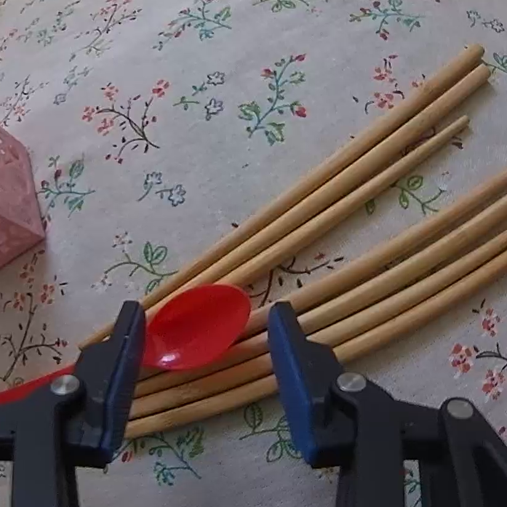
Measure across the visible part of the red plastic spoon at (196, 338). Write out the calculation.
Physical span ~ 2.8 cm
Opposite edges: (194, 286), (198, 367)
Span in pixels = sqrt((198 - 194)**2 + (367 - 286)**2) = 81 px
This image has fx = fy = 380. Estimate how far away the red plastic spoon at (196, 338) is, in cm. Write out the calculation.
Depth = focal length * physical span / span in pixels = 380 * 2.8 / 81 = 13.1 cm
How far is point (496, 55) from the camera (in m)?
0.14
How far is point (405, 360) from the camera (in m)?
0.11
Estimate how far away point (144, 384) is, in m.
0.14
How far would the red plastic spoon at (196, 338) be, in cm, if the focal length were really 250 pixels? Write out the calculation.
Depth = focal length * physical span / span in pixels = 250 * 2.8 / 81 = 8.6 cm
